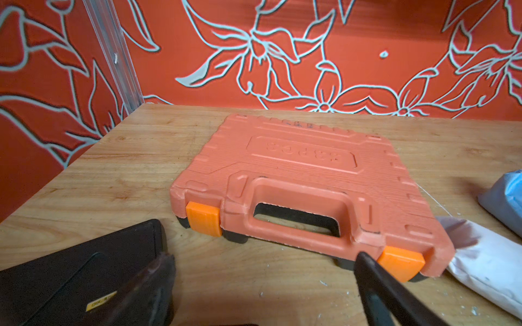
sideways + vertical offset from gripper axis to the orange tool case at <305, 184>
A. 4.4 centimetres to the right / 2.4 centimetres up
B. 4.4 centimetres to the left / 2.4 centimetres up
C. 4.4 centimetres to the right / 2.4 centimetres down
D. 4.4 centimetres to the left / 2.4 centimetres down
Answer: C
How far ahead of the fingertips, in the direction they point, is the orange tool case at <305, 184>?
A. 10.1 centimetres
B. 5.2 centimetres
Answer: A
